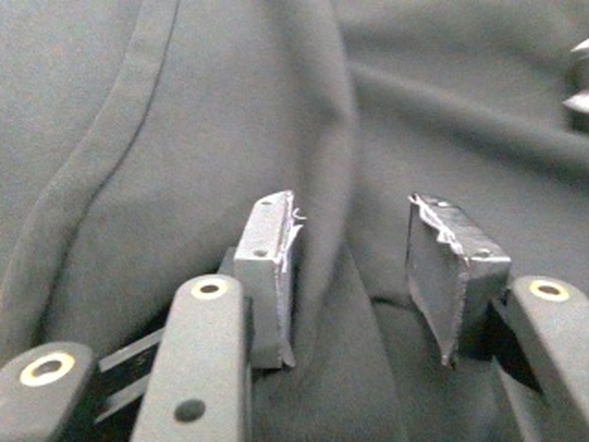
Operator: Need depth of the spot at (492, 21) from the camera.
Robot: 0.156 m
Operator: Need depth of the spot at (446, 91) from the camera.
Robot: 0.146 m
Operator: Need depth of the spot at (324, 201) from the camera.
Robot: 0.112 m
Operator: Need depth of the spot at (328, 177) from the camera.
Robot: 0.116 m
